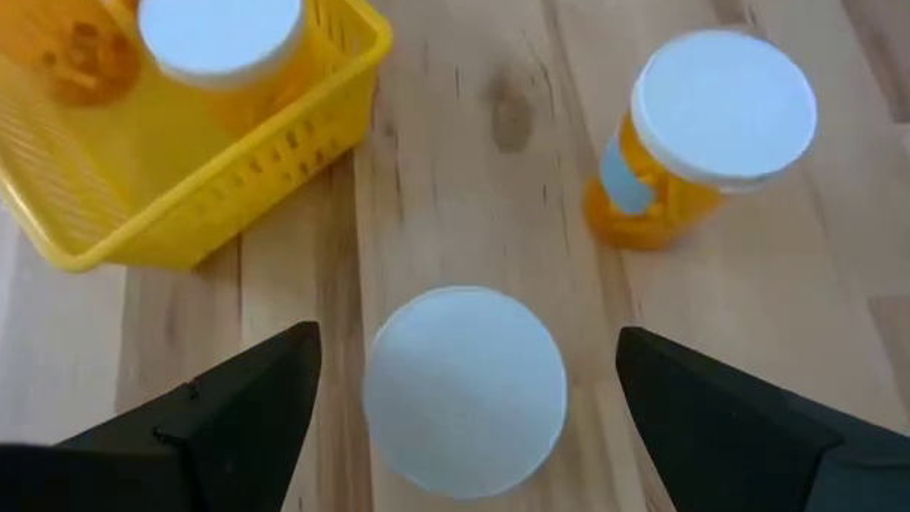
Prompt: How far should you strafe to line up with the pill bottle?
Response: Left by 3 millimetres

Prompt: Depth of the pill bottle from the viewer?
Response: 106 millimetres

Prompt: Up or down from the gripper's aim in the wrist cam: how far to the pill bottle?
Response: Down by 5 millimetres

